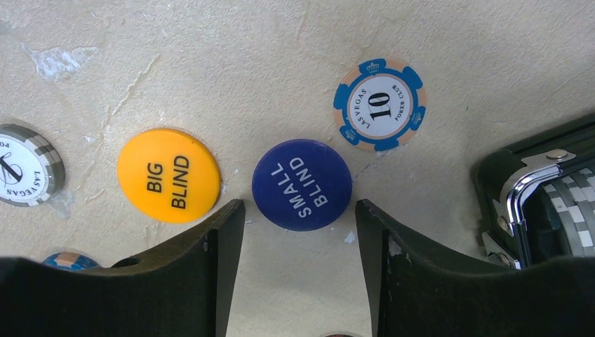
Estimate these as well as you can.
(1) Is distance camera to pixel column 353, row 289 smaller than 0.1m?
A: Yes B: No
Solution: B: No
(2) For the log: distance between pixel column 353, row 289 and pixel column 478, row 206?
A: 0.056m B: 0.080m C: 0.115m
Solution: B: 0.080m
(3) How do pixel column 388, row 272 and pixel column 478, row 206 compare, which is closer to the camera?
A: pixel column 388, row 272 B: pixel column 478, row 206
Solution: A: pixel column 388, row 272
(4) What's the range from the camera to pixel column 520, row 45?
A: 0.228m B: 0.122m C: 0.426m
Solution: B: 0.122m
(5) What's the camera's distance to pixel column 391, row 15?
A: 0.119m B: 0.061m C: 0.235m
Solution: A: 0.119m
